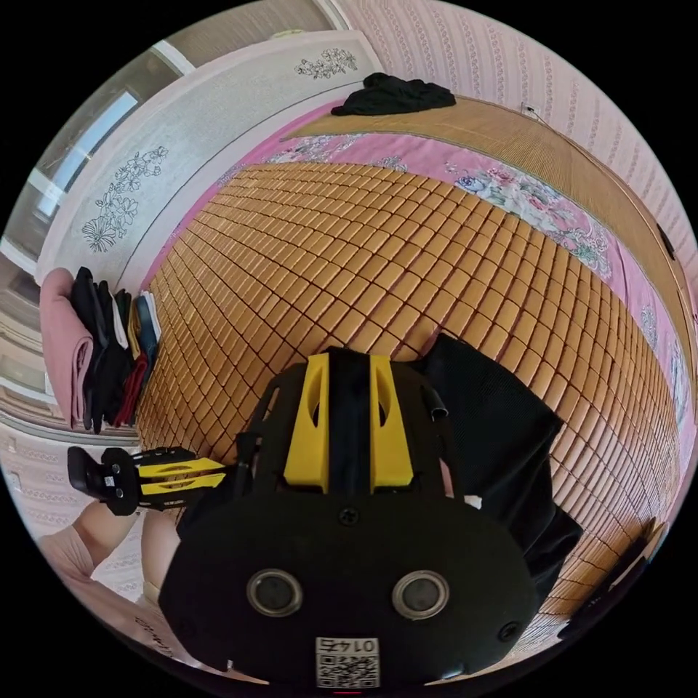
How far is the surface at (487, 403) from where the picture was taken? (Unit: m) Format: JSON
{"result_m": 0.158}
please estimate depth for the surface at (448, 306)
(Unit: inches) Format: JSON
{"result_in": 7.5}
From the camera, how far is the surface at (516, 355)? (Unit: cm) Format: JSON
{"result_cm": 16.3}
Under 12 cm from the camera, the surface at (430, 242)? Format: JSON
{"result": false}
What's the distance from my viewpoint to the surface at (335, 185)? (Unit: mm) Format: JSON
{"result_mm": 284}
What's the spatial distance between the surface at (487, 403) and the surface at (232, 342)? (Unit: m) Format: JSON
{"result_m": 0.306}
